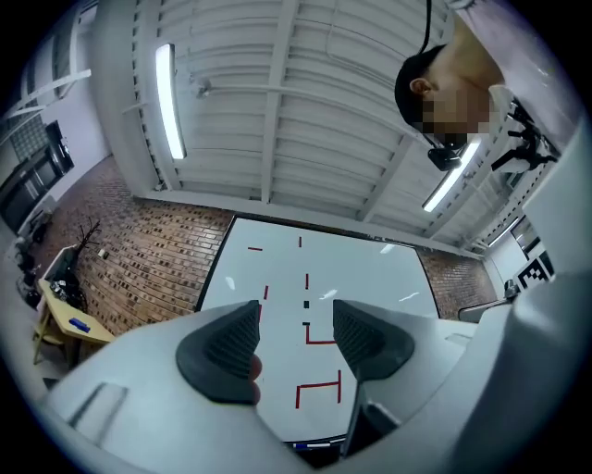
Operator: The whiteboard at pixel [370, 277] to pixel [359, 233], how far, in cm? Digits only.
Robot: 137.9
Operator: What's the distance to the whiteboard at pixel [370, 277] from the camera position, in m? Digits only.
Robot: 0.605
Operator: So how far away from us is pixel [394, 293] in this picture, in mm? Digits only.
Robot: 569
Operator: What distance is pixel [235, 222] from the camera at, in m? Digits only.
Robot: 0.662
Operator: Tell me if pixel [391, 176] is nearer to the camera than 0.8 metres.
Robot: no
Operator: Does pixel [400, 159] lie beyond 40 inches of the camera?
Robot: yes
